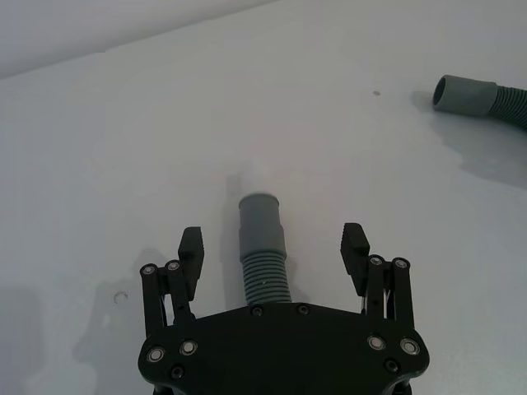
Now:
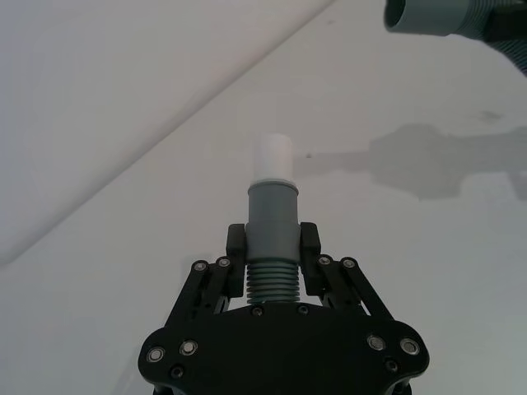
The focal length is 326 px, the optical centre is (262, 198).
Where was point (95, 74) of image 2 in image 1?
out of view
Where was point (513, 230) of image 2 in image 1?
out of view
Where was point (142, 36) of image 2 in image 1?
out of view
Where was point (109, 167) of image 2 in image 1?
[161, 27]
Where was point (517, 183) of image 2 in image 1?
out of view
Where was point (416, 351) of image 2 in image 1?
on the gripper
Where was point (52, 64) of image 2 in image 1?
out of view
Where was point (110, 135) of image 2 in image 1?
out of view
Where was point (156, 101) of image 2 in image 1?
out of view
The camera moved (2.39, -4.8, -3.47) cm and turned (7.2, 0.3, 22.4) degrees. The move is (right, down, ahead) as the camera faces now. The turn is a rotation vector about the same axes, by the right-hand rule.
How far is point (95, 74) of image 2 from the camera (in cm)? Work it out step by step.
In image 1: out of view, so can't triangulate
Estimated depth ≈ 36.0 cm
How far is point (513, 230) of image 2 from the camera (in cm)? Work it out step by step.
In image 1: out of view, so can't triangulate
Estimated depth ≈ 27.6 cm
